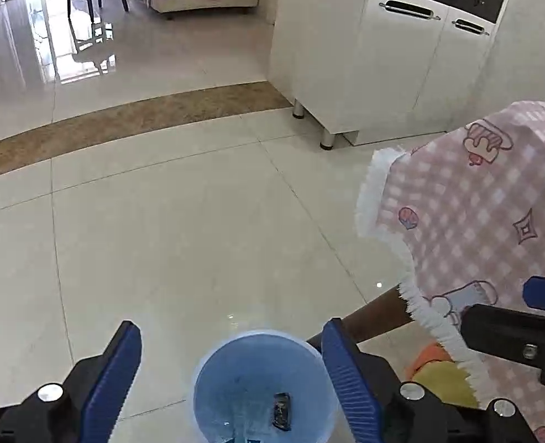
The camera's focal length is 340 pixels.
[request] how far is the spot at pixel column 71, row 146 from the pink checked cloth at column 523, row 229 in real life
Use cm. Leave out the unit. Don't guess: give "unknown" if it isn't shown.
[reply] 136.5
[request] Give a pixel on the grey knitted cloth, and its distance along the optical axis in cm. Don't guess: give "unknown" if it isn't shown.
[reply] unknown
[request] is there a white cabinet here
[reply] yes
